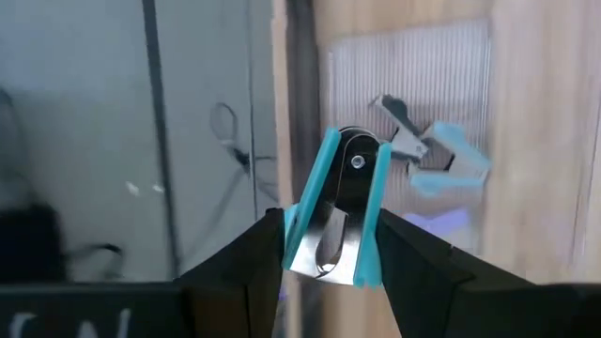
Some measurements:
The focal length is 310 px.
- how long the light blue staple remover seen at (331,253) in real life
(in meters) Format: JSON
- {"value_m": 0.053}
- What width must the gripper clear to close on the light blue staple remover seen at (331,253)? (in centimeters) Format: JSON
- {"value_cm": 2.6}
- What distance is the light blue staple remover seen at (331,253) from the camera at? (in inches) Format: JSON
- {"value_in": 4.1}
